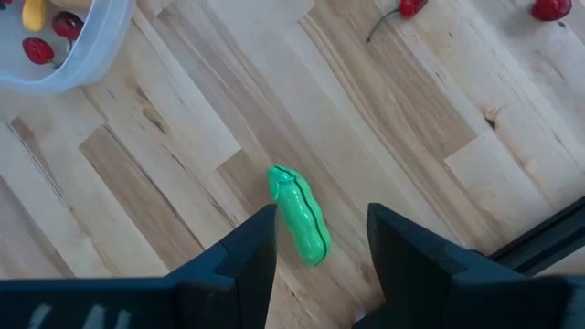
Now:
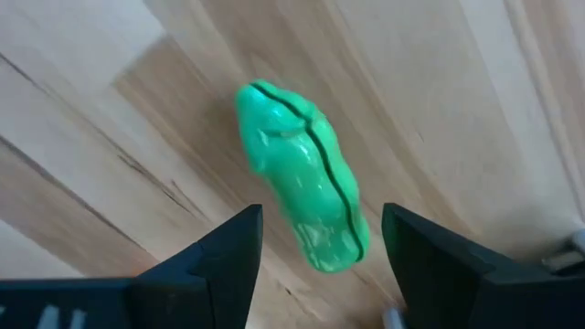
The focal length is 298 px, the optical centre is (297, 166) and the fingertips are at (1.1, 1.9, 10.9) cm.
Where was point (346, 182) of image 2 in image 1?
[314, 207]
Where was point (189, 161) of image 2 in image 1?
[245, 206]
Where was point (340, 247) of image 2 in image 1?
[314, 244]
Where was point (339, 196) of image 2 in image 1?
[311, 213]
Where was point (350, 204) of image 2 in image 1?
[316, 217]
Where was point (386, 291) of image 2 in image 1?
[354, 294]
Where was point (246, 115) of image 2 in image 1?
[271, 178]
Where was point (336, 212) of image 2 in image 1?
[310, 222]
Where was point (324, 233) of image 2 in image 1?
[306, 235]
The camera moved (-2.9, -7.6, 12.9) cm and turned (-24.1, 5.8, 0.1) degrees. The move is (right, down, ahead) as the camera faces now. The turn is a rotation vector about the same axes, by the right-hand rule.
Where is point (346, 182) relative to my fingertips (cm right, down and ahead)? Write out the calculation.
Same point in image 1: (314, 207)
Lens distortion: small
With the camera's turn undone = (314, 207) rotated by (24.1, -5.8, -0.1) degrees = (283, 79)
Disparity in y = 79 − 182 = -103 px
Pixels from centre = 79 − 166 = -87 px
Depth = (focal length × move down − pixels from centre × move ahead) / disparity = (298 × (-7.6) − (-87) × 12.9) / (-103) = (-2264.8 − (-1122.3)) / (-103) = -1142.5 / (-103) = 11.1 cm
Right of the camera = (x − centre x) × depth / focal length = (346 − 297) × 11.1 / 298 = 1.8 cm
Down from the camera = (y − centre y) × depth / focal length = (182 − 166) × 11.1 / 298 = 0.6 cm
From the fingertips = (right, down, depth) − fingertips = (1.8, 0.6, 11.1) − (1.1, 1.9, 10.9) = (0.7, -1.3, 0.2) cm
Between the fingers? maybe
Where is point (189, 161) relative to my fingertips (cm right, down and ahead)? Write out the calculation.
Same point in image 1: (245, 206)
Lens distortion: small
With the camera's turn undone = (245, 206) rotated by (24.1, -5.8, -0.1) degrees = (210, 77)
Disparity in y = 77 − 161 = -84 px
Pixels from centre = 77 − 166 = -89 px
Depth = (focal length × move down − pixels from centre × move ahead) / disparity = (298 × (-7.6) − (-89) × 12.9) / (-84) = (-2264.8 − (-1148.1)) / (-84) = -1116.7 / (-84) = 13.3 cm
Right of the camera = (x − centre x) × depth / focal length = (189 − 297) × 13.3 / 298 = -4.8 cm
Down from the camera = (y − centre y) × depth / focal length = (161 − 166) × 13.3 / 298 = -0.2 cm
From the fingertips = (right, down, depth) − fingertips = (-4.8, -0.2, 13.3) − (1.1, 1.9, 10.9) = (-5.9, -2.1, 2.4) cm
Between the fingers? no
